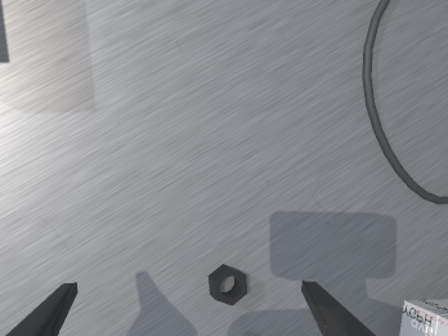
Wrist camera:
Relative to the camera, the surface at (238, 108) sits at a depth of 0.234 m.
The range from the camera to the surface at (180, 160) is 0.223 m.
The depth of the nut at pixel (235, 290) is 0.232 m.
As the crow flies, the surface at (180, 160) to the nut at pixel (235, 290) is 0.080 m.
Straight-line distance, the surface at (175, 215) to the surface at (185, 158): 0.031 m.
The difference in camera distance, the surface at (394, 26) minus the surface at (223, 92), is 0.038 m.
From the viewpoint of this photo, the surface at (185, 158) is 0.224 m away.
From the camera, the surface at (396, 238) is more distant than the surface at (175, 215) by 0.054 m.
